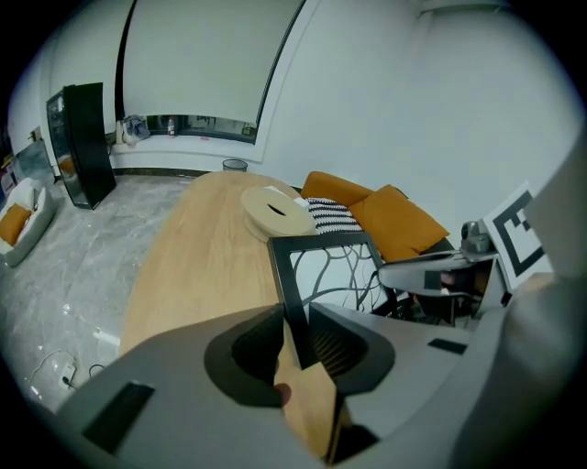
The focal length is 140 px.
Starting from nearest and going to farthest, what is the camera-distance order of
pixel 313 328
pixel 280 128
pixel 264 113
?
pixel 313 328 → pixel 264 113 → pixel 280 128

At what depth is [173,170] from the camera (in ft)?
3.526

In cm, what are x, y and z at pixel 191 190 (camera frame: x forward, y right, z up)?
(44.0, -38.7, 17.3)

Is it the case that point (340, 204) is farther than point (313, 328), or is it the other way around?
point (340, 204)

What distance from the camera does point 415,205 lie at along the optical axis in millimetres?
635

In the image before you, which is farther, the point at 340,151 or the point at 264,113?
the point at 340,151

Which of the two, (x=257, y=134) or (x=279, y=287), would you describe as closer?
(x=279, y=287)

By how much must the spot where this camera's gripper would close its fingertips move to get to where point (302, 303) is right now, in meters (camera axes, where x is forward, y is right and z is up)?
(0.004, 0.000, -0.007)

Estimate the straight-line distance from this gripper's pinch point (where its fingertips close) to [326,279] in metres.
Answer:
0.031

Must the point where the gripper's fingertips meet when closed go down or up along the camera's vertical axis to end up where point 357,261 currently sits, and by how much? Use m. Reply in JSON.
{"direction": "up", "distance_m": 0.022}

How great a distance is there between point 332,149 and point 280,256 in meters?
1.440

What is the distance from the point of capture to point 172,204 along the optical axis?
904 mm

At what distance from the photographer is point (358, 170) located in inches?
53.30

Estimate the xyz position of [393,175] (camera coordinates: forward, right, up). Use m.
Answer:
(1.342, 1.165, 0.707)

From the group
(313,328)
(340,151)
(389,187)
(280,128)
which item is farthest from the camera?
(340,151)

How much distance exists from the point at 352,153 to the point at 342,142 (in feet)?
0.529

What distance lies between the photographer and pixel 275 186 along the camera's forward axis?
0.641 m

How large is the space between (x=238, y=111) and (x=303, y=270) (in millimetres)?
1517

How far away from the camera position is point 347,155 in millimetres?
1239

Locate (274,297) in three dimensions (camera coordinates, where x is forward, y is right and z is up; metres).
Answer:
(0.290, -0.042, -0.137)

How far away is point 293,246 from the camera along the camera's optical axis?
127 millimetres

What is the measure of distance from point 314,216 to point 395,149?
134.4 centimetres

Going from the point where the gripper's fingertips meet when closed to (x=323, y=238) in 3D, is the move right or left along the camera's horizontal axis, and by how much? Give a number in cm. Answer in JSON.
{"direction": "right", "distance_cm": 2.4}

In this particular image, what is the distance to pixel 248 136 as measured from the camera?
1.306 m

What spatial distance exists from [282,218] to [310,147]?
1175mm

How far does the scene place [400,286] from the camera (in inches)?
4.96

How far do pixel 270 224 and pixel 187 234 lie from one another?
233 mm
